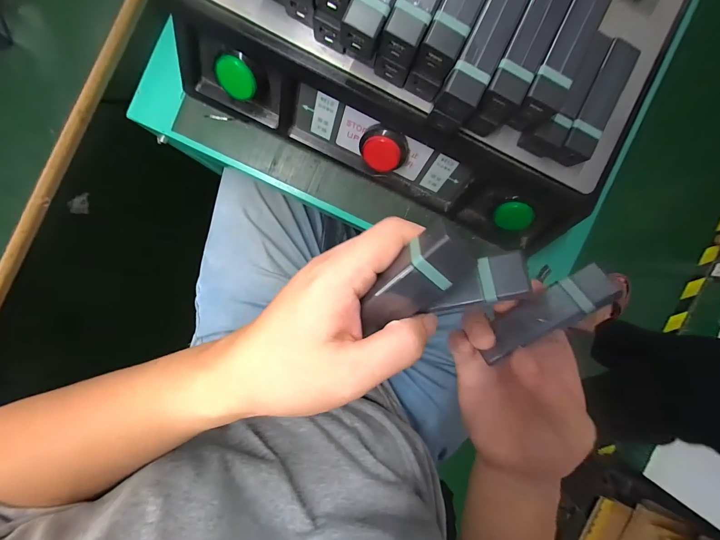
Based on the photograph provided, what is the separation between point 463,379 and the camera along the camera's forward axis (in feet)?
0.824

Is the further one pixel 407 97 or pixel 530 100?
pixel 407 97

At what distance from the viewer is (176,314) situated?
43.5 centimetres

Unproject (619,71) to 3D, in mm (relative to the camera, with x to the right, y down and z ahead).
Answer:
(198, -151, 241)

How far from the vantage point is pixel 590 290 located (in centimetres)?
18.8

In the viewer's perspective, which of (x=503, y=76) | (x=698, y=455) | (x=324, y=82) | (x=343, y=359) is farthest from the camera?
(x=698, y=455)

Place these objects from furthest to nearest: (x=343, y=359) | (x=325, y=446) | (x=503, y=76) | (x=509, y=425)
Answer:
(x=325, y=446) > (x=509, y=425) > (x=503, y=76) > (x=343, y=359)

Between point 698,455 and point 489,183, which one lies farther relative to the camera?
point 698,455

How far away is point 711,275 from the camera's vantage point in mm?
1111

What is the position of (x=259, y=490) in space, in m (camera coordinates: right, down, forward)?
(-0.074, 0.164, 0.235)

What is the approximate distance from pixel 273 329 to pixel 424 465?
0.314 m

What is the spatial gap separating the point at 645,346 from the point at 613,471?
60.1 centimetres

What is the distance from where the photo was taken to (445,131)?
0.253m

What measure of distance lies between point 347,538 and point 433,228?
284 millimetres

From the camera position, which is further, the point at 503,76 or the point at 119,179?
the point at 119,179

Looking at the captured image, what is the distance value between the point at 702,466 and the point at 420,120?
97.8cm

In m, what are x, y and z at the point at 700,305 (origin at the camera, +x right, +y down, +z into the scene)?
(1.169, 0.122, 1.089)

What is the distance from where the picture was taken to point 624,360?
2.822ft

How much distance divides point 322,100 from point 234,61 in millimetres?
77

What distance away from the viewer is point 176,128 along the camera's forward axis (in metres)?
0.315

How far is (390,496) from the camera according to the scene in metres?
0.289

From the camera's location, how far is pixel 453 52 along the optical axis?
0.668ft

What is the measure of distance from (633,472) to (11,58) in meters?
1.671
